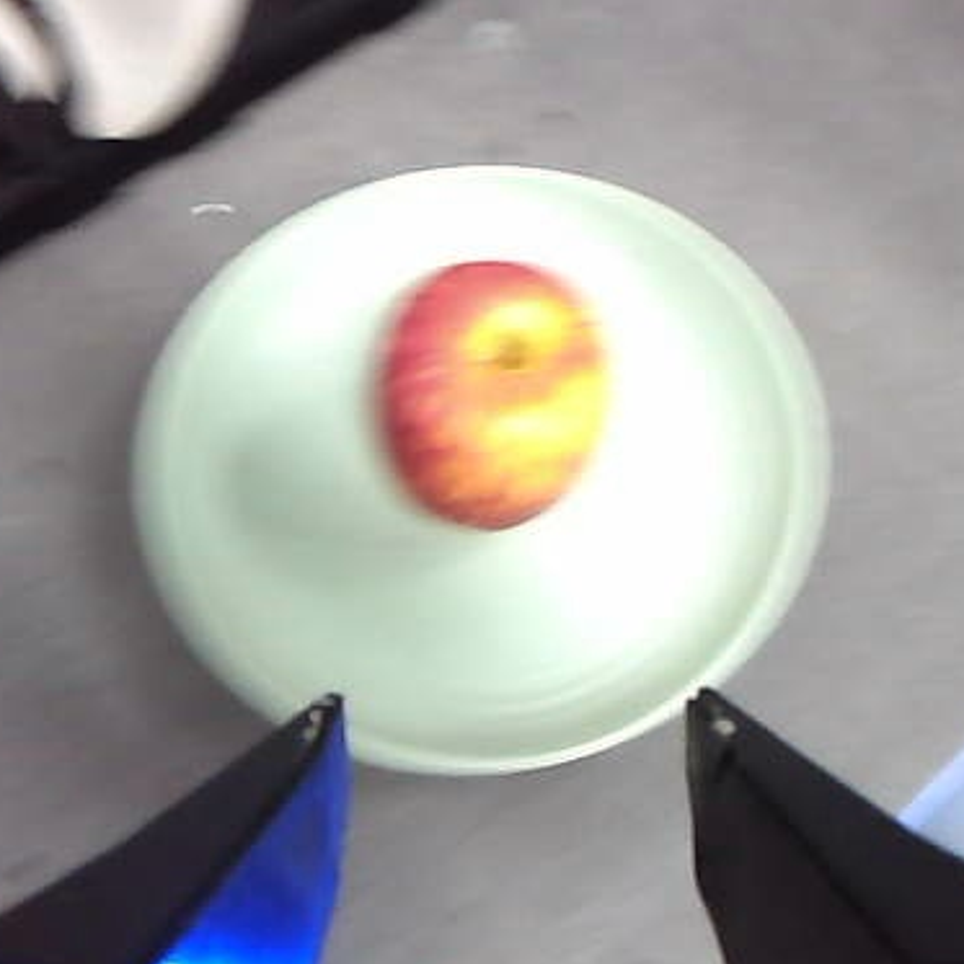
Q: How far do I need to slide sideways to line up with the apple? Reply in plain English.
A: The lateral offset of the apple from the gripper fingertips is 6 millimeters to the left.
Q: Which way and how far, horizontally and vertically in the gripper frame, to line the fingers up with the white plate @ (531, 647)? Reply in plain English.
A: The sideways and vertical offset from the gripper's axis to the white plate @ (531, 647) is 4 millimeters to the right and 93 millimeters down.
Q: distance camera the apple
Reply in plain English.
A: In camera coordinates, the apple has a depth of 322 millimeters.
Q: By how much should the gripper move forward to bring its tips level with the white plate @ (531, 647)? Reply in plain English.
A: Measured along the approach axis, the fingertips are short of the white plate @ (531, 647) by 196 millimeters.
